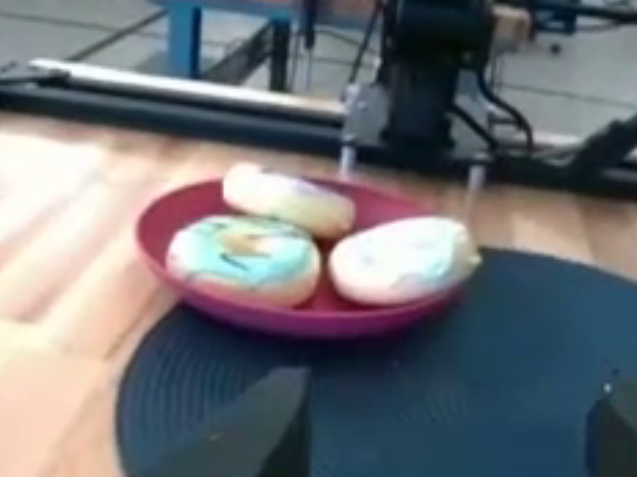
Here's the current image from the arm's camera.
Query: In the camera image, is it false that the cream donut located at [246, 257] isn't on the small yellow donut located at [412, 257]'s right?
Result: No
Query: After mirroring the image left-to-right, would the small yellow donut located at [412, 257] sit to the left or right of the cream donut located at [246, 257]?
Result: Left
